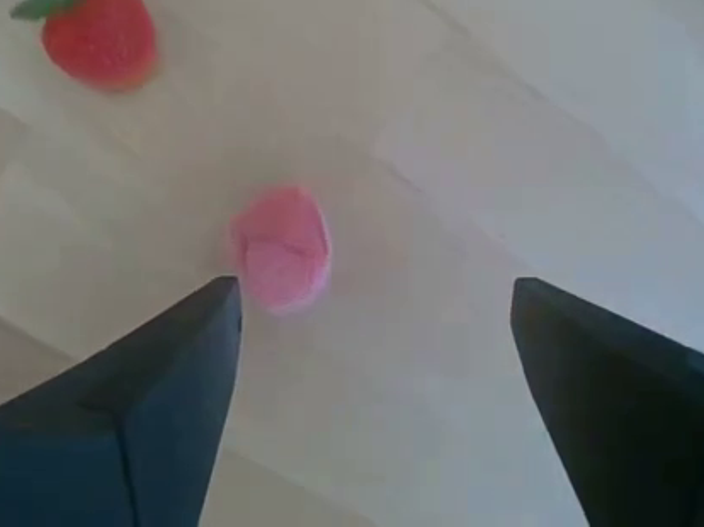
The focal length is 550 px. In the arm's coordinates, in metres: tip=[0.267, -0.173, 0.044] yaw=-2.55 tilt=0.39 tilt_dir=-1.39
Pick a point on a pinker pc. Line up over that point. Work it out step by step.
Pinker pc: pixel (281, 247)
Going straight down, the gripper lands at: (334, 284)
Gap right in the image ≈ -0.017 m
Gap up in the image ≈ 0.011 m
Image right, in the arm's axes = (cos(yaw), sin(yaw)) = (cos(-2.55), sin(-2.55)) = (-0.830, -0.558)
Image up, in the arm's axes = (-sin(yaw), cos(yaw)) = (0.558, -0.830)
Move = gap right × image right + gap up × image up = -0.017 × (-0.830, -0.558) + 0.011 × (0.558, -0.830) = (0.020, 0.000) m
Target = tip + move = (0.267, -0.173) + (0.020, 0.000) = (0.287, -0.173) m
Length of the move = √(0.020² + 0.000²) = 0.02000 m
Lined up before moving (within 0.02 m)? 0.02000 ≥ 0.02, so no
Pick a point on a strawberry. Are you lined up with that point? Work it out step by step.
Strawberry: pixel (101, 28)
Going straight down, the gripper lands at: (334, 284)
Gap right in the image ≈ -0.064 m
Gap up in the image ≈ 0.070 m
Image right, in the arm's axes = (cos(yaw), sin(yaw)) = (cos(-2.55), sin(-2.55)) = (-0.830, -0.558)
Image up, in the arm's axes = (-sin(yaw), cos(yaw)) = (0.558, -0.830)
Move = gap right × image right + gap up × image up = -0.064 × (-0.830, -0.558) + 0.070 × (0.558, -0.830) = (0.092, -0.022) m
Target = tip + move = (0.267, -0.173) + (0.092, -0.022) = (0.359, -0.195) m
Length of the move = √(0.092² + (-0.022)²) = 0.095 m
Lined up (within 0.02 m)? 0.095 ≥ 0.02, so no
